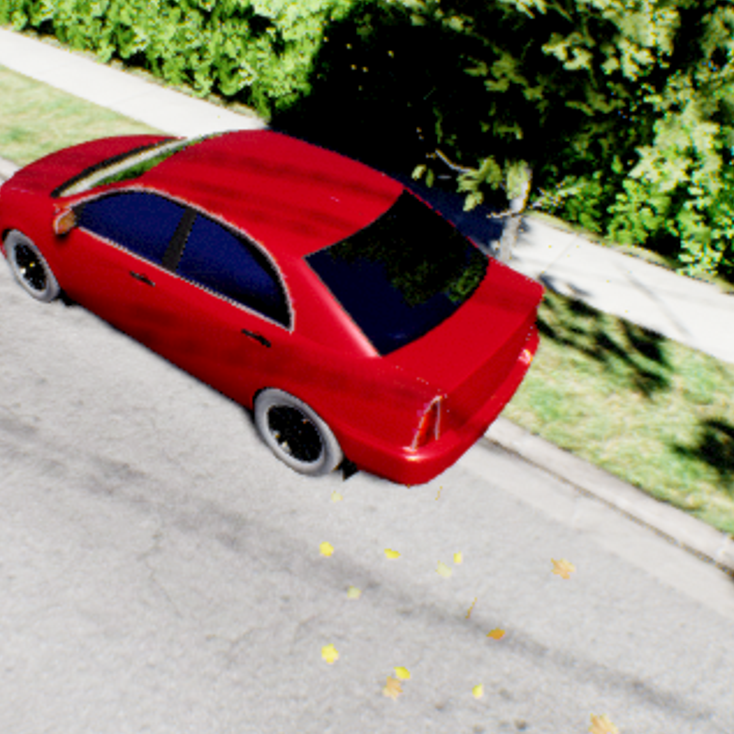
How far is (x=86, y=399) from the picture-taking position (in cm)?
557

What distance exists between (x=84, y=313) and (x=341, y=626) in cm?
357

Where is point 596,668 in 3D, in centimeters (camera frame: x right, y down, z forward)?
(123, 167, 467)

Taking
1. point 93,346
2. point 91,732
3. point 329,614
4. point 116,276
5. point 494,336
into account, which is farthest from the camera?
point 93,346

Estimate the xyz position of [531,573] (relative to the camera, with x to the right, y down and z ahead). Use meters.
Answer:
(0.98, 1.27, 5.08)

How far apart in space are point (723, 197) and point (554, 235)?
5.05ft

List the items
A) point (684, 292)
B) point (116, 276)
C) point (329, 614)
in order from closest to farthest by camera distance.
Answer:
point (329, 614) → point (116, 276) → point (684, 292)

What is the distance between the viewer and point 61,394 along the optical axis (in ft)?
18.2

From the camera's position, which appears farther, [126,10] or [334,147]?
[126,10]

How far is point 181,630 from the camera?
433 centimetres

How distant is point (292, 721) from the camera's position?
4094 millimetres

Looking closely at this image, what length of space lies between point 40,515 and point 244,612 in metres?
1.51

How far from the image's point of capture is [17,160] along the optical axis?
8117 mm

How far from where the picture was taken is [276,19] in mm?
8884

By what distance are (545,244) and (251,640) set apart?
208 inches

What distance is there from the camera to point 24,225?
230 inches

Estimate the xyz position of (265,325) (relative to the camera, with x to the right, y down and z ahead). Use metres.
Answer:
(-0.69, -0.28, 4.84)

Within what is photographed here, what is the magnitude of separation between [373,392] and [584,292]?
357 cm

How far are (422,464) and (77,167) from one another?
13.1 feet

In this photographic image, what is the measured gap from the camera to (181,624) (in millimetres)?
4363

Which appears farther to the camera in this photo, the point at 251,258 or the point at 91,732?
the point at 251,258

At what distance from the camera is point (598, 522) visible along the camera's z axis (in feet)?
18.0
